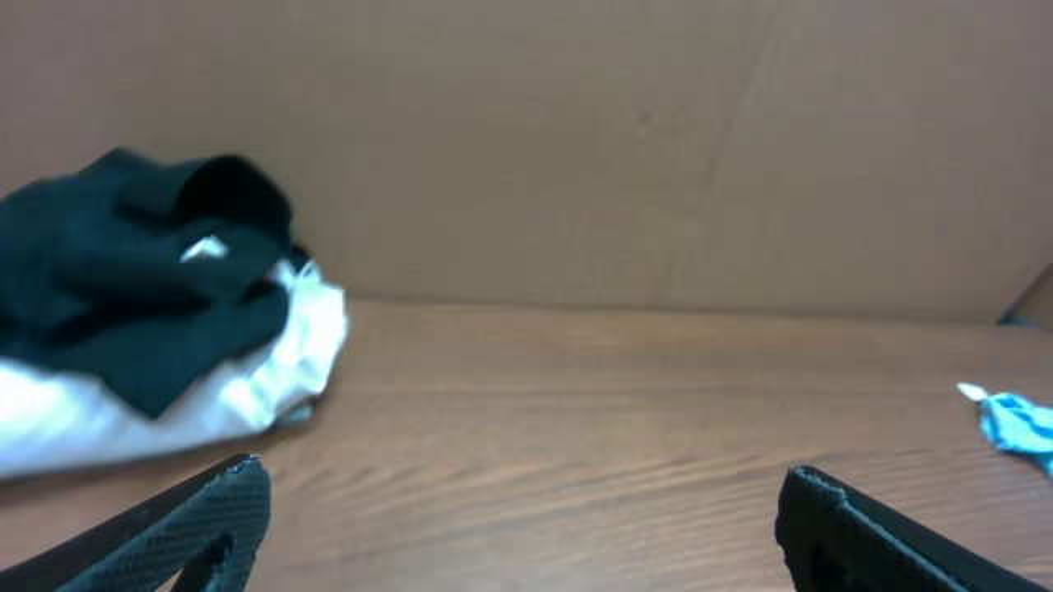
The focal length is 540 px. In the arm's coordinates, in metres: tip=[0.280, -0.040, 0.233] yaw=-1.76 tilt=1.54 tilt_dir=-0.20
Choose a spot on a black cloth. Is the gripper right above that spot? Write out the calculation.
Black cloth: at (129, 314)
Where the gripper would land: below the picture
Error right in the picture ~ -0.239 m
Error up in the picture ~ 0.230 m
Picture right, in the arm's axes = (cos(yaw), sin(yaw)) = (cos(-1.76), sin(-1.76)) = (-0.188, -0.982)
Picture up, in the arm's axes = (-sin(yaw), cos(yaw)) = (0.982, -0.188)
Move = error right * picture right + error up * picture up = -0.239 * (-0.188, -0.982) + 0.230 * (0.982, -0.188) = (0.271, 0.191) m
Target = tip + move = (0.280, -0.040) + (0.271, 0.191) = (0.551, 0.151) m
Length of the move = sqrt(0.271**2 + 0.191**2) = 0.332 m
Lined up (within 0.02 m)? 0.332 >= 0.02, so no
